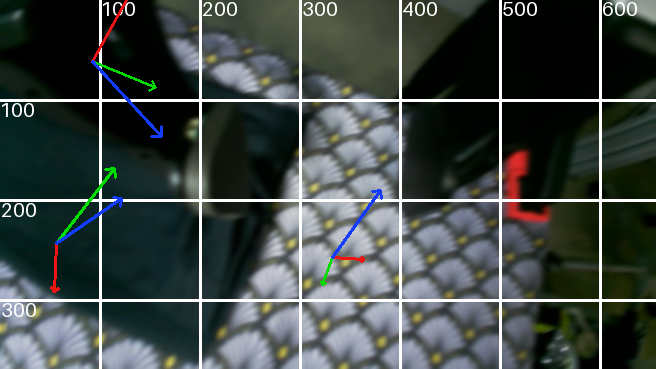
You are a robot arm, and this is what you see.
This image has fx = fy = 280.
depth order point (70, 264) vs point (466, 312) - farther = Point (466, 312).
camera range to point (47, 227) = 15.4 centimeters.
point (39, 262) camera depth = 15.0 centimeters.
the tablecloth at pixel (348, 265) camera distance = 18.5 centimeters.
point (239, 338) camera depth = 16.2 centimeters.
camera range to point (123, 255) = 15.8 centimeters.
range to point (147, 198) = 16.7 centimeters.
